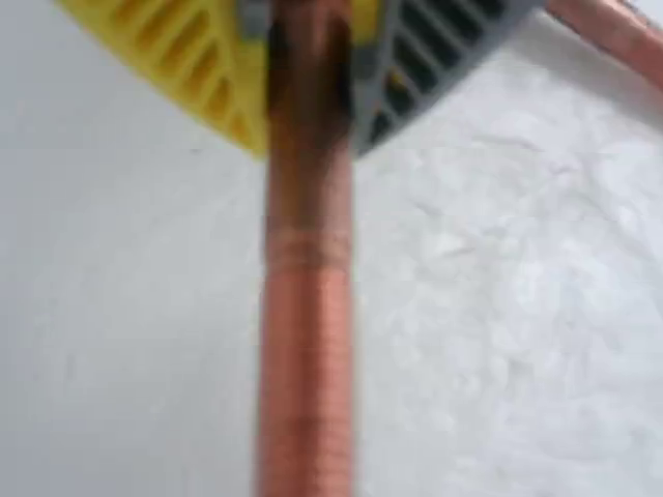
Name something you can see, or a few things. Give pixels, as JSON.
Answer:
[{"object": "copper bolt", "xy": [306, 312]}]

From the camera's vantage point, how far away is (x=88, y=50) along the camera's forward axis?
14.6 cm

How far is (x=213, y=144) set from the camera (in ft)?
0.519
